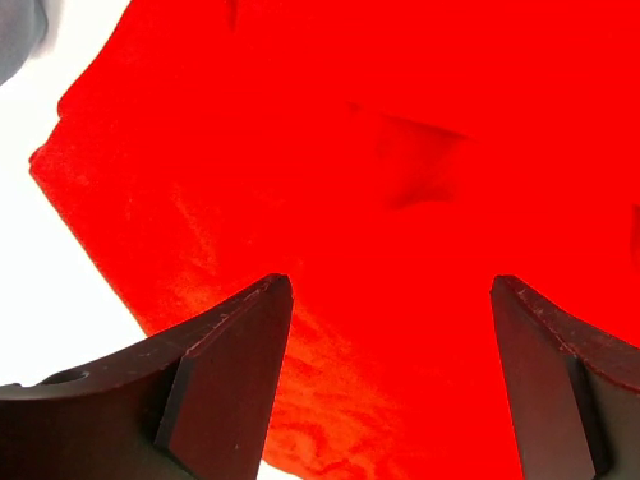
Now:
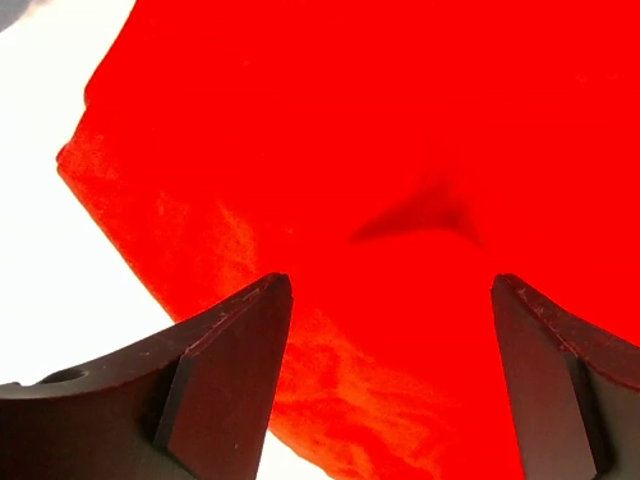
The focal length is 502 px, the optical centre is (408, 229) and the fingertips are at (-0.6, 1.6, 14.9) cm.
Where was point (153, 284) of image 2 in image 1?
[117, 283]
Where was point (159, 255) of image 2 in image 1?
[123, 254]
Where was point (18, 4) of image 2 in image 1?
[14, 63]
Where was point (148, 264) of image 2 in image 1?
[113, 263]
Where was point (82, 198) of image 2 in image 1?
[52, 199]
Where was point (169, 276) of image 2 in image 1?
[132, 274]
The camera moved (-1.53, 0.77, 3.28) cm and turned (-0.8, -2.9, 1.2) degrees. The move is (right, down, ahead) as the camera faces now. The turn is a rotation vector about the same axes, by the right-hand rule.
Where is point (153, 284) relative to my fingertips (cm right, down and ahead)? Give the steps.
Same point in image 1: (117, 283)
Lens distortion: small
Without the rotation = (117, 283) rotated by (0.8, 2.9, -1.2) degrees = (151, 280)
Disparity in y = 280 - 284 = -4 px, too small to triangulate
Depth by eye ≈ 19.1 cm
Right of the camera = (x - centre x) * depth / focal length = (153 - 408) * 19.1 / 502 = -9.7 cm
Down from the camera = (y - centre y) * depth / focal length = (284 - 229) * 19.1 / 502 = 2.1 cm
Offset = (right, down, depth) - fingertips = (-9.7, 2.1, 19.1) - (-0.6, 1.6, 14.9) = (-9.1, 0.5, 4.2) cm
Between the fingers? no
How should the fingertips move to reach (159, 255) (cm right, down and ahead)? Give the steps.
Same point in image 1: (123, 254)
Lens distortion: small
Without the rotation = (123, 254) rotated by (0.8, 2.9, -1.2) degrees = (156, 252)
Disparity in x = 156 - 159 = -3 px, too small to triangulate
Depth by eye ≈ 18.6 cm
Right of the camera = (x - centre x) * depth / focal length = (159 - 408) * 18.6 / 502 = -9.2 cm
Down from the camera = (y - centre y) * depth / focal length = (255 - 229) * 18.6 / 502 = 1.0 cm
Offset = (right, down, depth) - fingertips = (-9.2, 1.0, 18.6) - (-0.6, 1.6, 14.9) = (-8.6, -0.6, 3.7) cm
Between the fingers? no
